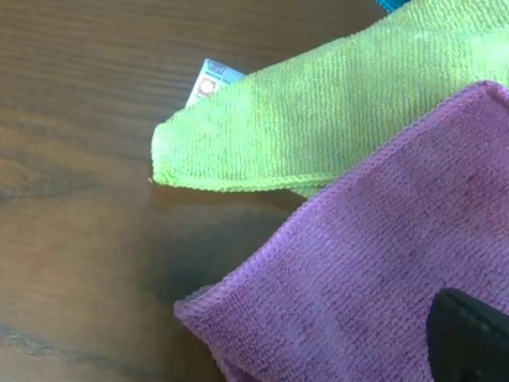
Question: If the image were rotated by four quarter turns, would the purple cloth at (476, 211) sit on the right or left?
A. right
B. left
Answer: A

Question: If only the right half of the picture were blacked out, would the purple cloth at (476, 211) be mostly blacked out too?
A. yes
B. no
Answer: A

